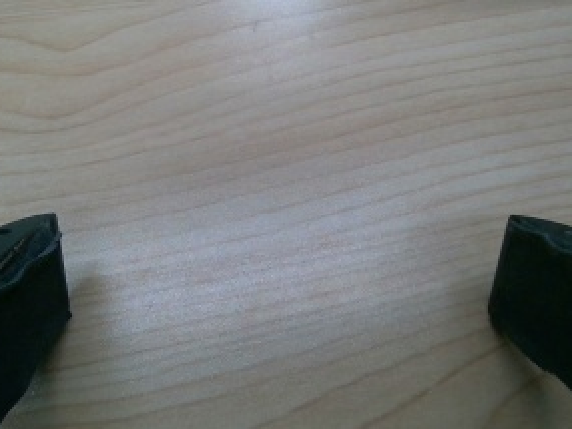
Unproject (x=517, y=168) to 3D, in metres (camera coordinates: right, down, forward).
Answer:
(0.061, -0.012, 0.123)

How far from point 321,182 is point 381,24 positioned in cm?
6.1

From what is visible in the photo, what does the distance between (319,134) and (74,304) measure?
0.253 ft

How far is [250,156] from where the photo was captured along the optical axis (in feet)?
0.38

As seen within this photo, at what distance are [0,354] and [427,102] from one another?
0.397 ft

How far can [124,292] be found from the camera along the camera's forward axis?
9.8 cm

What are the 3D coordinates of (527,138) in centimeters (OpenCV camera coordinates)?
(6.6, -2.1, 12.8)

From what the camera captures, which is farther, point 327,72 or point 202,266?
point 327,72

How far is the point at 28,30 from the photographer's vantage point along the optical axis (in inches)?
5.04

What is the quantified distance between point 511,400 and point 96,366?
0.296 ft

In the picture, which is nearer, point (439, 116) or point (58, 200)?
point (58, 200)

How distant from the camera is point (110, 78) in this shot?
0.12 metres

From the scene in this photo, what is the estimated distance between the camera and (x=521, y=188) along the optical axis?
12.1 centimetres

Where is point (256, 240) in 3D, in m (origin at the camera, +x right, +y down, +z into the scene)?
(-0.008, 0.006, 0.107)

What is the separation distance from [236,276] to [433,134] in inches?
2.67

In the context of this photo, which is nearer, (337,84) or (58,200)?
(58,200)

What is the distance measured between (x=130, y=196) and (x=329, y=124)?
2.28 inches

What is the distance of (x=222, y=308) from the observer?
9.9 centimetres

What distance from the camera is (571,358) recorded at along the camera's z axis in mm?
75

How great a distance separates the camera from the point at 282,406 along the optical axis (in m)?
0.09

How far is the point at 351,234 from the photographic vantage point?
0.363 ft
